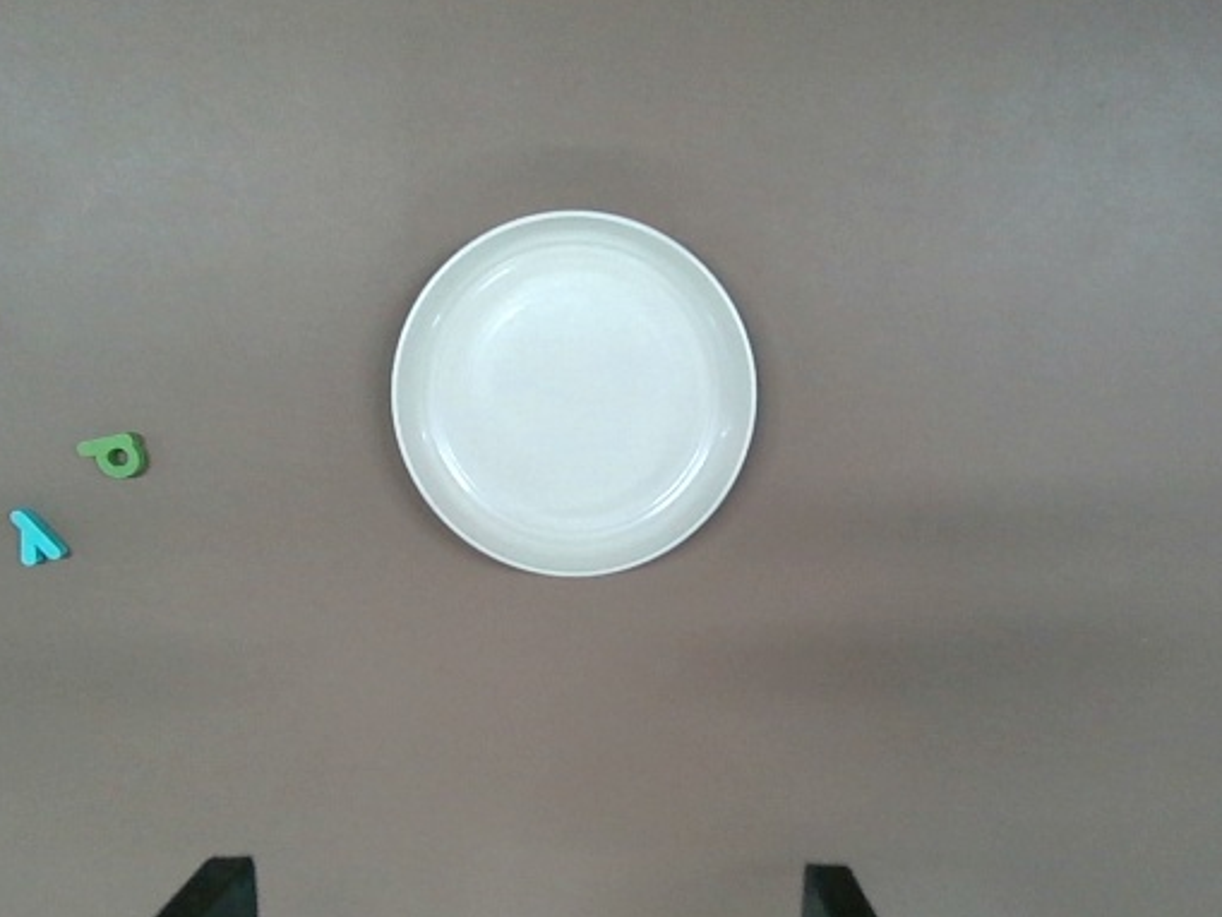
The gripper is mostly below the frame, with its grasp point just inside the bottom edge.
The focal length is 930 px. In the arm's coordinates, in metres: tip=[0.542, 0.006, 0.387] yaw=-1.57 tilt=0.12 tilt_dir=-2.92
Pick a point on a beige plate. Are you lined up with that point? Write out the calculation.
Beige plate: at (574, 392)
Spot straight below the gripper: (556, 498)
Error right in the picture ≈ 0.012 m
Error up in the picture ≈ 0.061 m
Picture right, in the arm's axes = (cos(yaw), sin(yaw)) = (cos(-1.57), sin(-1.57)) = (0.001, -1.000)
Picture up, in the arm's axes = (-sin(yaw), cos(yaw)) = (1.000, 0.001)
Move = error right × picture right + error up × picture up = 0.012 × (0.001, -1.000) + 0.061 × (1.000, 0.001) = (0.061, -0.012) m
New position = tip + move = (0.542, 0.006) + (0.061, -0.012) = (0.603, -0.006) m
Distance to move = √(0.061² + (-0.012)²) = 0.062 m
Lined up (within 0.02 m)? 0.062 ≥ 0.02, so no
